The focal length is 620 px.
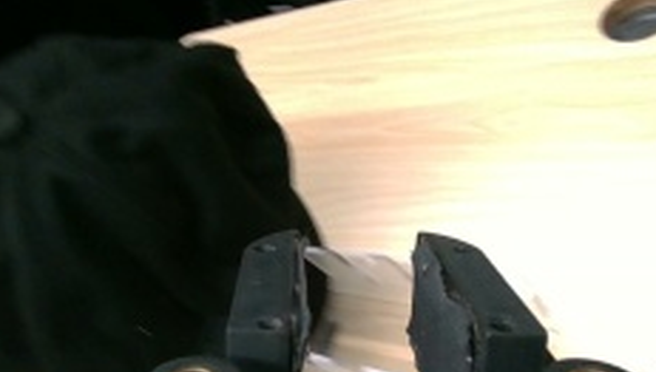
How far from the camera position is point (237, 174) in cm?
31.5

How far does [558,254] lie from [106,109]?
262 mm

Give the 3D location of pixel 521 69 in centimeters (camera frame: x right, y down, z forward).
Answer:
(13.9, -8.3, 46.1)

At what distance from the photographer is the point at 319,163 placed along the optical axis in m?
0.52

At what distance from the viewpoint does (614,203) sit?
36.5 centimetres

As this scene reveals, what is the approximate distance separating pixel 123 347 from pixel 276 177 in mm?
123

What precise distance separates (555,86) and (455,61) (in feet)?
0.30

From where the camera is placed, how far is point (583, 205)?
37.4cm

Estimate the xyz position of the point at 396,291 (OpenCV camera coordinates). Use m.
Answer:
(0.045, 0.070, 0.410)

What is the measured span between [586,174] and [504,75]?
0.11 m

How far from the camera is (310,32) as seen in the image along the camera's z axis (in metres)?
0.64

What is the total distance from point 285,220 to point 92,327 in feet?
0.38

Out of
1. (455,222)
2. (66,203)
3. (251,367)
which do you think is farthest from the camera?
(455,222)

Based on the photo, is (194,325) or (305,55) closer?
(194,325)

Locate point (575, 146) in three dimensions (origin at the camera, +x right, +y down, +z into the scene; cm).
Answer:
(15.6, -2.4, 40.1)

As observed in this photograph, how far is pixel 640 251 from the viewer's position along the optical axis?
342 millimetres

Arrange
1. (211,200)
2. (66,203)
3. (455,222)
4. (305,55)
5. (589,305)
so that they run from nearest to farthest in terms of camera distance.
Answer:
1. (66,203)
2. (211,200)
3. (589,305)
4. (455,222)
5. (305,55)

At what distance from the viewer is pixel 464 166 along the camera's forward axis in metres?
0.44

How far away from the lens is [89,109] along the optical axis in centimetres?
29.1

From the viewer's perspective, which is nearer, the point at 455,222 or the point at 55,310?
the point at 55,310

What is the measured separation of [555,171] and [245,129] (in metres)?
0.20

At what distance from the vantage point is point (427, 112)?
488mm

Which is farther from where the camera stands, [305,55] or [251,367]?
[305,55]
